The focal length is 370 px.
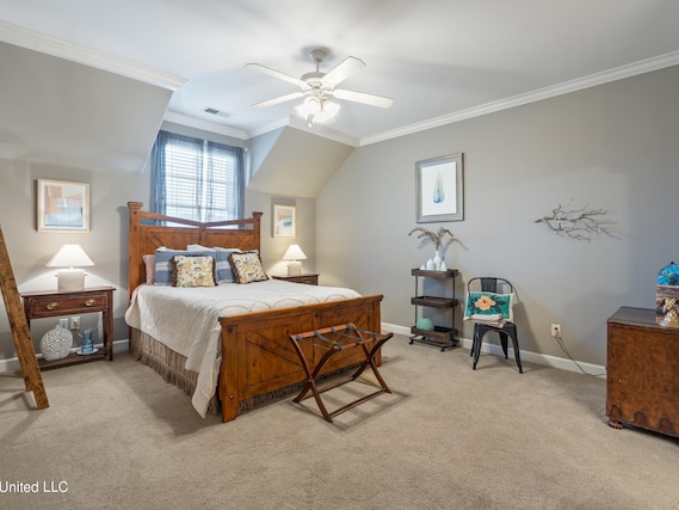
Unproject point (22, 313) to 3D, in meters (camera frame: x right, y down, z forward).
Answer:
(-2.17, 0.40, 2.59)

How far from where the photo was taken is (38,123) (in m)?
3.39

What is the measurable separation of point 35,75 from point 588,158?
4800 mm

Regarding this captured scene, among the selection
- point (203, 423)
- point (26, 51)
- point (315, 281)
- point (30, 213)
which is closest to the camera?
point (203, 423)

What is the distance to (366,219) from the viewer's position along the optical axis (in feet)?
17.4

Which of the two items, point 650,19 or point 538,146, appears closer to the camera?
point 650,19

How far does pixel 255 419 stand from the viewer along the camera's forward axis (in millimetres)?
2518

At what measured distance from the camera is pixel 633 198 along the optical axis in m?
3.16

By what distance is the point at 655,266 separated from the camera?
120 inches

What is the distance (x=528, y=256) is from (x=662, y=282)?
1.45 meters

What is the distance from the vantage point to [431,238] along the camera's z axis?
15.0ft

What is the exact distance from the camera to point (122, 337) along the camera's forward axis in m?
4.16

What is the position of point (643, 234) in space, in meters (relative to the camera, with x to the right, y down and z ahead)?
(2.57, -0.17, 3.10)

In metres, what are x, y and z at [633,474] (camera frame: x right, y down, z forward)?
(1.52, 1.14, 1.91)

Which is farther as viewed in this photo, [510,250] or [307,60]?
[510,250]

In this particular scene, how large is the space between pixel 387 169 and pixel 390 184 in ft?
0.75

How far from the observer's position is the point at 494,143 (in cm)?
403

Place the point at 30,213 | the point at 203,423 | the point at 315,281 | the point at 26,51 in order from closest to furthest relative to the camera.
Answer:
the point at 203,423
the point at 26,51
the point at 30,213
the point at 315,281

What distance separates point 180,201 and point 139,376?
215 cm

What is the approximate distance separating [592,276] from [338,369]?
246 centimetres

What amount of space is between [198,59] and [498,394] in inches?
144

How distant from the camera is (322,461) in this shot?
2.03 metres

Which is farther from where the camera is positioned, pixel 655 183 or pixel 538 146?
pixel 538 146
